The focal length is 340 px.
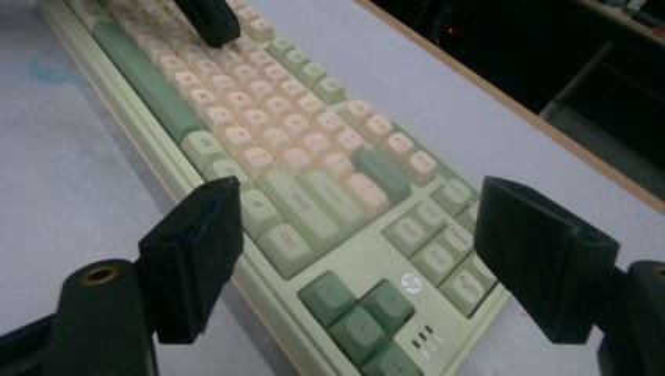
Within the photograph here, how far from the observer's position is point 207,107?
19.6 cm

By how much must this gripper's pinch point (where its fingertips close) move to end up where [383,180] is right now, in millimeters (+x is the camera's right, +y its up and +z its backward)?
(20, 10, -80)

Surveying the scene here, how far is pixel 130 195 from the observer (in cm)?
17.5

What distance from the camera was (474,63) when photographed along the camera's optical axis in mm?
1738

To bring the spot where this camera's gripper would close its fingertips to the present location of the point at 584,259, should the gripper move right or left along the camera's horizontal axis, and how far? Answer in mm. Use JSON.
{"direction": "right", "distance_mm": 41}

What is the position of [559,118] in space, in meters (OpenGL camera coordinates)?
(0.982, 0.300, -1.462)

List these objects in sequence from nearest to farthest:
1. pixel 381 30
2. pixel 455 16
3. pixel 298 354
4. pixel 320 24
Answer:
1. pixel 298 354
2. pixel 320 24
3. pixel 381 30
4. pixel 455 16

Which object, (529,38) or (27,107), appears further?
(529,38)

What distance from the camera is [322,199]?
175 millimetres

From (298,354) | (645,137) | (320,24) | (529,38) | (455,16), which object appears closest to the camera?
(298,354)

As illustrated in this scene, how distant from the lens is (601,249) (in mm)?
66

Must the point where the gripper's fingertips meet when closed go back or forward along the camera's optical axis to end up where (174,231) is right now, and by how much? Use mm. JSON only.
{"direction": "back", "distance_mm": 44}

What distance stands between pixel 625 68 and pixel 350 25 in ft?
4.464

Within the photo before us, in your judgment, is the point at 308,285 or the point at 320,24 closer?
the point at 308,285

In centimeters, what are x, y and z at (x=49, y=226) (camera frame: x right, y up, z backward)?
(-12.7, -1.7, -15.2)

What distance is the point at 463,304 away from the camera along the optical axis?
159 millimetres

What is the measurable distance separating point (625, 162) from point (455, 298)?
1648 mm

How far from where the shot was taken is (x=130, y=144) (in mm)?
198

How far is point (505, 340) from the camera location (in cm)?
18.8

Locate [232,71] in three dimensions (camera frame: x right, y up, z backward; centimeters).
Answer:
(-6.6, 7.8, -22.7)

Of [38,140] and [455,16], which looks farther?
[455,16]

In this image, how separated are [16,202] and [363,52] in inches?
13.35

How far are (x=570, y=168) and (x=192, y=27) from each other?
38.1cm

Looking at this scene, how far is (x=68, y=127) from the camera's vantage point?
0.629ft

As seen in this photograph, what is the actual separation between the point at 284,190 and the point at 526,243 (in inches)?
4.49

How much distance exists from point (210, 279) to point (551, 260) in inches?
2.95

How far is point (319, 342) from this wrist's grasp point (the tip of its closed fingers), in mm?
59
